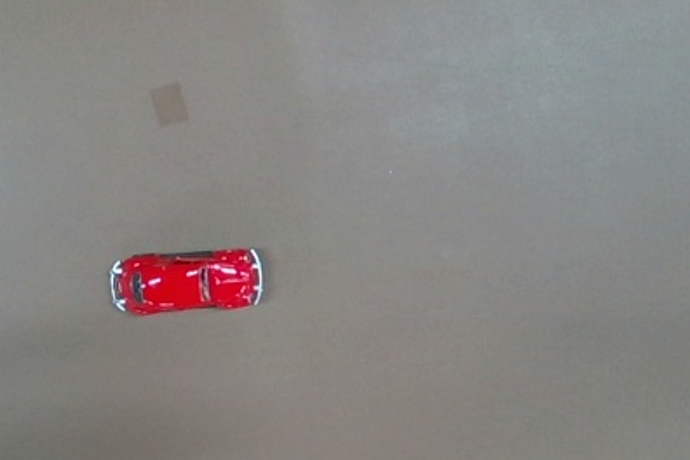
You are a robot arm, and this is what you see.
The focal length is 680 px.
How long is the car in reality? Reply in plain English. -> It's about 12.0 centimetres long.
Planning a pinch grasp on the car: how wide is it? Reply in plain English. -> roughly 4.3 centimetres
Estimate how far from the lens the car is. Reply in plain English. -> I'd estimate 51.5 centimetres.
